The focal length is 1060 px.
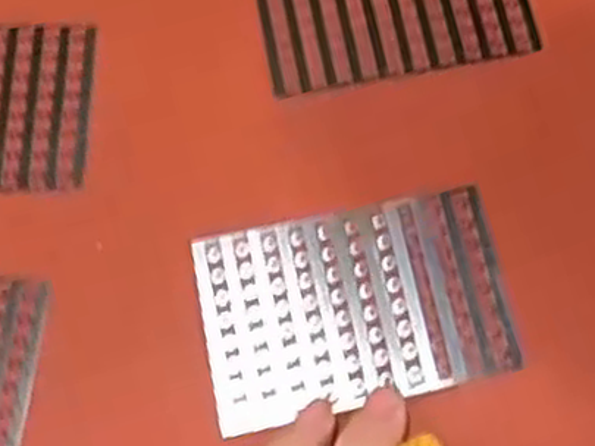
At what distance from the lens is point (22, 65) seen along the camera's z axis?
33.6cm

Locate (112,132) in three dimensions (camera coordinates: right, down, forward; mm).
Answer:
(-55, -27, 325)

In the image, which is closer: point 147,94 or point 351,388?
point 351,388

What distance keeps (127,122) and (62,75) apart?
0.027m

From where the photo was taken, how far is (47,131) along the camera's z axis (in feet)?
1.075

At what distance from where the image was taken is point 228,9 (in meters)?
0.337

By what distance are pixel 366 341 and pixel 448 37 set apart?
100 mm

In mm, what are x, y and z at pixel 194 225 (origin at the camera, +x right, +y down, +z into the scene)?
(-30, 1, 313)

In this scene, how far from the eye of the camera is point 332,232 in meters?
0.312

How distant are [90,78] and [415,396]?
5.49 inches

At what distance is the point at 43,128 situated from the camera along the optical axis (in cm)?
32.8

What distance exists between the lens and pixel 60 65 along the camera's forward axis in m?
0.335

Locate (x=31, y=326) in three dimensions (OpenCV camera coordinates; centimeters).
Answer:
(-7.5, 2.9, 30.7)

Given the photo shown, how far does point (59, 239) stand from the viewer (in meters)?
0.315

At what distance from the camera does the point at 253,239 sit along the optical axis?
1.022ft

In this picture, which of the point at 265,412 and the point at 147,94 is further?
the point at 147,94

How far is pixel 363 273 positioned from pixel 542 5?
0.105m

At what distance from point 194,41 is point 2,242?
84mm

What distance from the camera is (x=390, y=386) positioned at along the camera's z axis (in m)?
0.291

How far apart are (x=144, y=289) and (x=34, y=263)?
34 mm
